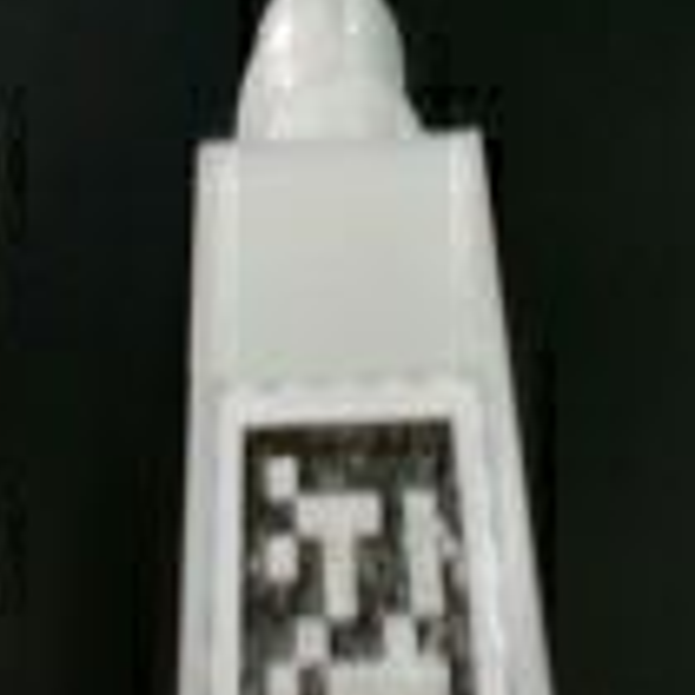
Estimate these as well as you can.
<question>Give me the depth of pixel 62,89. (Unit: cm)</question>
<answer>15.3</answer>
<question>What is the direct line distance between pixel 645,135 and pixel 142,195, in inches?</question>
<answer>2.8</answer>
